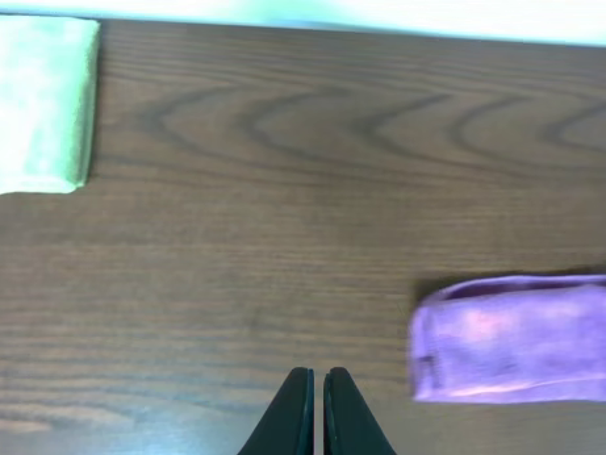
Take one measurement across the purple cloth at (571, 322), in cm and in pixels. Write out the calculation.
Physical size ~ 11.4 cm
Endpoints: (571, 276), (572, 398)
Size in the image = sqrt((572 - 571)**2 + (398 - 276)**2) = 122 px
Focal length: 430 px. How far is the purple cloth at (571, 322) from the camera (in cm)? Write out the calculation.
Distance from the camera = focal length * physical size / size in the image = 430 * 11.4 / 122 = 40.2 cm
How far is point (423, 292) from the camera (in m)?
0.389
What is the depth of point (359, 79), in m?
0.418
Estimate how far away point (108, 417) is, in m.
0.331
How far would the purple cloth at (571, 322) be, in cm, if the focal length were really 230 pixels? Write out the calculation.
Distance from the camera = focal length * physical size / size in the image = 230 * 11.4 / 122 = 21.5 cm
